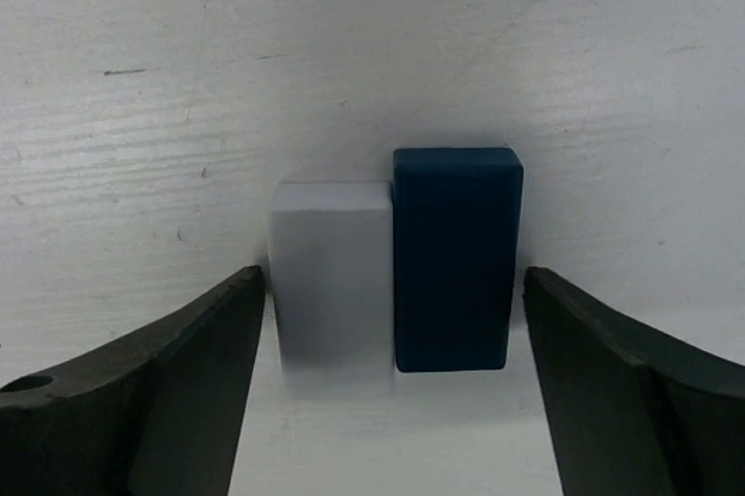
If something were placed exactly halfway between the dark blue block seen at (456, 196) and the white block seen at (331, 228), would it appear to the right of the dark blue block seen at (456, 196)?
No.
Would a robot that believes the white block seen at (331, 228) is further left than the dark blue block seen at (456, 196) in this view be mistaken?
No.
